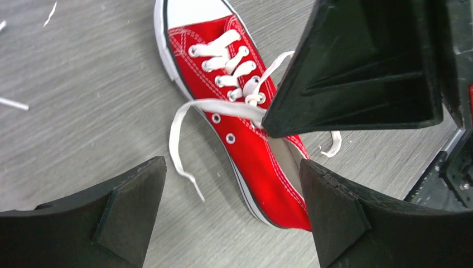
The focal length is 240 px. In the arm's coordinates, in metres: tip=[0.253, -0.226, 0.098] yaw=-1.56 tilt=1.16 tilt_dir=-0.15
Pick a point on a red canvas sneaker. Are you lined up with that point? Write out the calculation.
Red canvas sneaker: at (217, 71)
Spot straight below the gripper: (202, 176)
Offset right in the image ≈ 0.001 m
Offset up in the image ≈ 0.083 m
Image right, in the arm's axes = (cos(yaw), sin(yaw)) = (cos(-1.56), sin(-1.56)) = (0.011, -1.000)
Image up, in the arm's axes = (-sin(yaw), cos(yaw)) = (1.000, 0.011)
Move = offset right × image right + offset up × image up = 0.001 × (0.011, -1.000) + 0.083 × (1.000, 0.011) = (0.083, 0.000) m
Target = tip + move = (0.253, -0.226) + (0.083, 0.000) = (0.336, -0.226) m
Distance to move = √(0.083² + 0.000²) = 0.083 m
Lined up (within 0.02 m)? 0.083 ≥ 0.02, so no
